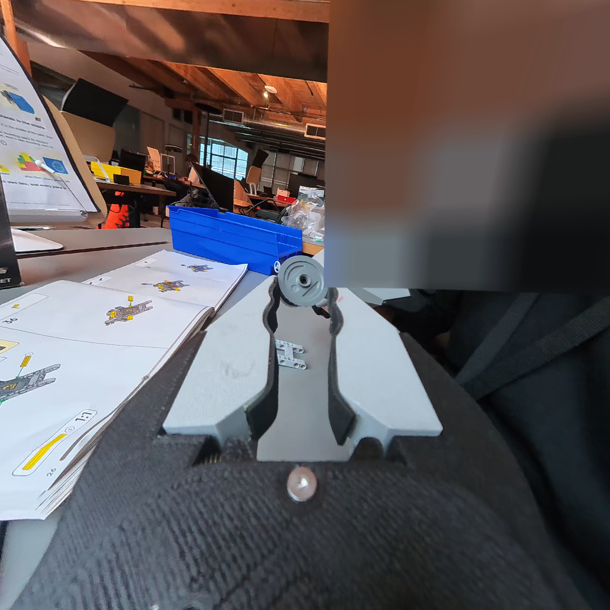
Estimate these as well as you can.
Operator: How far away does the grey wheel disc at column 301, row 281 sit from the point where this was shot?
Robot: 14.0 centimeters
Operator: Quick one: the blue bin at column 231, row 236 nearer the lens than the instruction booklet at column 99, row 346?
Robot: nope
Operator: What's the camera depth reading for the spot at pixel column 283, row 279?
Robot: 13.7 centimeters
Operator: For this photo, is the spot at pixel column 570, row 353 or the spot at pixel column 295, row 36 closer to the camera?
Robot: the spot at pixel column 570, row 353
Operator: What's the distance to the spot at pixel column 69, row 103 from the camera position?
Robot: 141.1 centimeters
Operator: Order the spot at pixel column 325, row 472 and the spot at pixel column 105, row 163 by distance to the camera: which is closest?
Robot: the spot at pixel column 325, row 472
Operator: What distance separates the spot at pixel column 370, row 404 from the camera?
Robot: 6.9 centimeters
